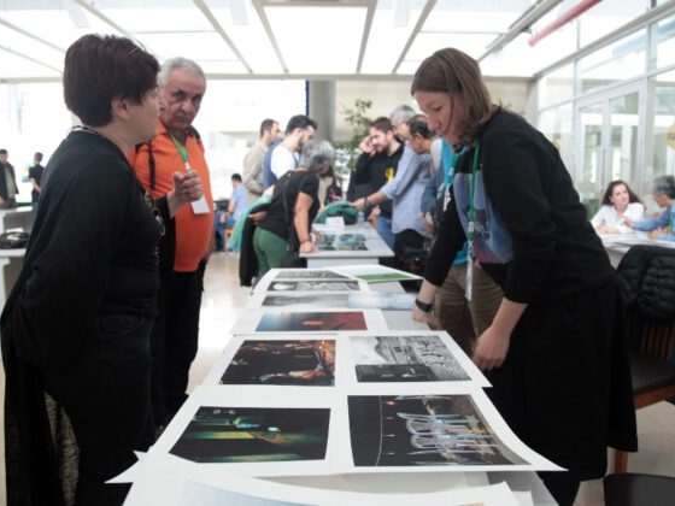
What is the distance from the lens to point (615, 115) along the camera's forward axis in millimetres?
7172

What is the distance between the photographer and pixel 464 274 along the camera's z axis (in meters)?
1.90

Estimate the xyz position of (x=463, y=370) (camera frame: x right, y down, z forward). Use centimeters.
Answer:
(21, 20, 94)

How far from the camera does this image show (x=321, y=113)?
936 centimetres

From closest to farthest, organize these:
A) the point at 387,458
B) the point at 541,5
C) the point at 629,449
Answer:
the point at 387,458 → the point at 629,449 → the point at 541,5

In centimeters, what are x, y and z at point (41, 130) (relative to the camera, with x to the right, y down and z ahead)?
(-564, -233, 1069)

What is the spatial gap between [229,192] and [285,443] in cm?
1074

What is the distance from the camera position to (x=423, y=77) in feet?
3.86

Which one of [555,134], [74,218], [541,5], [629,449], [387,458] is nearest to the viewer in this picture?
[387,458]

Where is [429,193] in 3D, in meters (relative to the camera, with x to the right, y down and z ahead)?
(0.48, -0.31, 2.88)

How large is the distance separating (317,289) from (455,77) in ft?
2.51

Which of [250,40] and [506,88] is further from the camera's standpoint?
[506,88]

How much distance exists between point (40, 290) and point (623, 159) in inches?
294

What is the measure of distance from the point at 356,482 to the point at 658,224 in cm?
498

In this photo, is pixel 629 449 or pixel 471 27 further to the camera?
pixel 471 27

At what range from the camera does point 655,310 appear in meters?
1.89

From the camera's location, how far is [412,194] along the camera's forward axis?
10.7ft

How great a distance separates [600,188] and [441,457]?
315 inches

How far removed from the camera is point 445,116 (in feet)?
3.90

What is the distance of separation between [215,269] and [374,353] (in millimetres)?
6220

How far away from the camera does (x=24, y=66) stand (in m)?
9.28

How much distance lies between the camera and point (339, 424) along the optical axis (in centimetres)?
74

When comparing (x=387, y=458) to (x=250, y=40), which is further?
(x=250, y=40)
